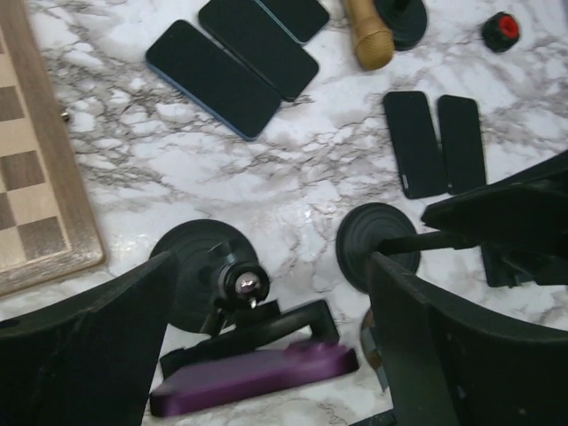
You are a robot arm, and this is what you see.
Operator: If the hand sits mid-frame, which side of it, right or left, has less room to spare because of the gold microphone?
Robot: right
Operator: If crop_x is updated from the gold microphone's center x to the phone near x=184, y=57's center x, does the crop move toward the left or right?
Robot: left
